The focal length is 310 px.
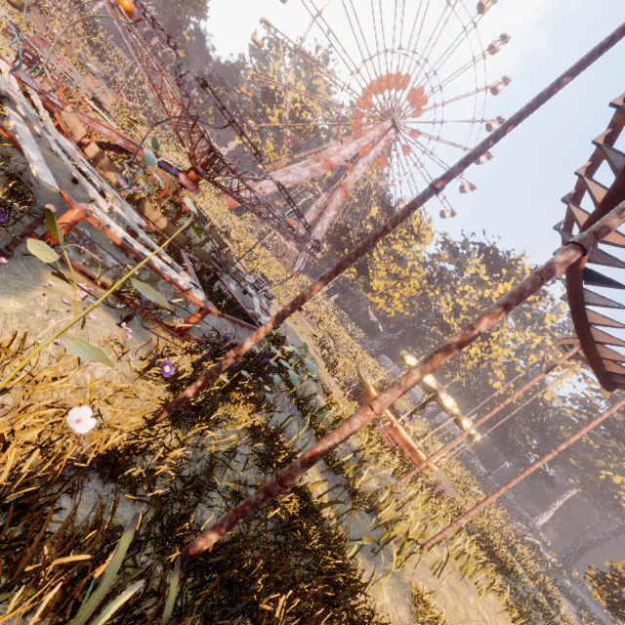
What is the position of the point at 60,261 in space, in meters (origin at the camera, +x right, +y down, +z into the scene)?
(-5.11, -1.04, 6.32)

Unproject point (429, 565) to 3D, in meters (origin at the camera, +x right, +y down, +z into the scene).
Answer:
(3.77, 8.18, 10.09)

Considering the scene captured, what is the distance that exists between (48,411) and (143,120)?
37.8 metres

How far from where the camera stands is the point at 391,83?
44906 millimetres

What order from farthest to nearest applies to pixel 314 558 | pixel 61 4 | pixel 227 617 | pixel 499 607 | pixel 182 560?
pixel 61 4, pixel 499 607, pixel 314 558, pixel 182 560, pixel 227 617

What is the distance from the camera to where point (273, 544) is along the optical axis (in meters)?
5.68

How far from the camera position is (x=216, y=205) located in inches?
1193

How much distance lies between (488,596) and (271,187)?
43775 millimetres

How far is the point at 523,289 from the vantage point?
309cm

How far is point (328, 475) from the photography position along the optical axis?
955 cm

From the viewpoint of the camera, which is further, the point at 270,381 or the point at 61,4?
the point at 61,4

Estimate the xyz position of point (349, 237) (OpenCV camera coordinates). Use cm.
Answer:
(484, -987, 4128)

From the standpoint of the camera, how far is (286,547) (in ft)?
17.8

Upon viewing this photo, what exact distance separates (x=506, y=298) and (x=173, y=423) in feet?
17.3

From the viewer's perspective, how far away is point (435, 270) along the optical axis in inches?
2152

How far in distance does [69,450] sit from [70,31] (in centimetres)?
3630

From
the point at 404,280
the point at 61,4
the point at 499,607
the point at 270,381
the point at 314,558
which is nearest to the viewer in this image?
the point at 314,558

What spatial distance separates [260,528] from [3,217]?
6.75 m

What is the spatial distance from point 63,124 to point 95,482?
9.25 metres

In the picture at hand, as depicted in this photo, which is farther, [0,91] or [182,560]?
[0,91]

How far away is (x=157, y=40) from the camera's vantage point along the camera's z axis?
26078 millimetres

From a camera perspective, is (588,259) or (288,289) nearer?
(588,259)

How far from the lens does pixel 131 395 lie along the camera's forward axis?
4820mm
